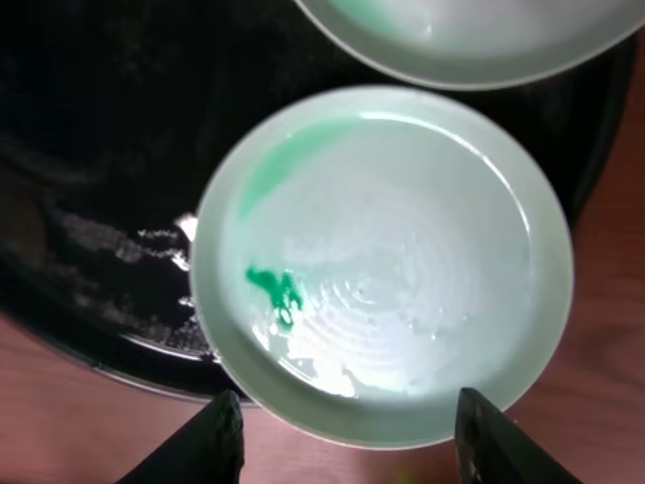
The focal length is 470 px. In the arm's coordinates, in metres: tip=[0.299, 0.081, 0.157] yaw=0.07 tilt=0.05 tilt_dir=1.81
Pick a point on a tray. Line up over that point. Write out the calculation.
Tray: pixel (26, 144)
Where the gripper would land: (345, 214)
Gap right in the image ≈ -0.164 m
Gap up in the image ≈ 0.033 m
Image right, in the arm's axes = (cos(yaw), sin(yaw)) = (cos(0.07), sin(0.07)) = (0.998, 0.070)
Image up, in the arm's axes = (-sin(yaw), cos(yaw)) = (-0.070, 0.998)
Move = gap right · image right + gap up · image up = -0.164 · (0.998, 0.070) + 0.033 · (-0.070, 0.998) = (-0.166, 0.021) m
Goal = tip + move = (0.299, 0.081) + (-0.166, 0.021) = (0.133, 0.102) m
Length of the move = √((-0.166)² + 0.021²) = 0.167 m
Already lined up (within 0.02 m)? 0.167 ≥ 0.02, so no
